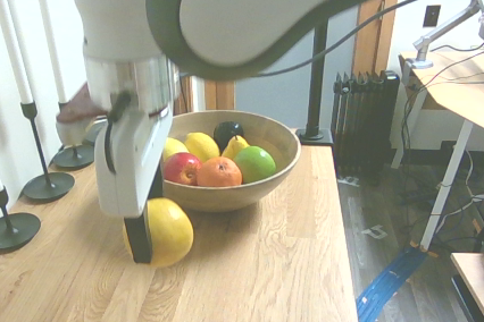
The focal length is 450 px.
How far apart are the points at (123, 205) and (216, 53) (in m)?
0.163
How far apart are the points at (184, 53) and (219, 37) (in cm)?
2.8
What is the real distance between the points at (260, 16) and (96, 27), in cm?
16.0
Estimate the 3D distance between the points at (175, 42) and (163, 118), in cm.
20.2
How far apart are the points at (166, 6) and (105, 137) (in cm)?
11.7
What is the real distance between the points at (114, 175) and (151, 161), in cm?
6.9
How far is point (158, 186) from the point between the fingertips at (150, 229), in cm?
5.2
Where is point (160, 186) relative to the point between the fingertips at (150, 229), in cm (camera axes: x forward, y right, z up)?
0.7, 1.2, 5.0
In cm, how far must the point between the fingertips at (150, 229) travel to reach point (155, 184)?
5.4
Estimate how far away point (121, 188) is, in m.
0.380
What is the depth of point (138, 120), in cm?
39.1
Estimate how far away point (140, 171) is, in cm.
39.1
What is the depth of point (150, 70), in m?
0.389
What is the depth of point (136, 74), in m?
0.386
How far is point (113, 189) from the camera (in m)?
0.381
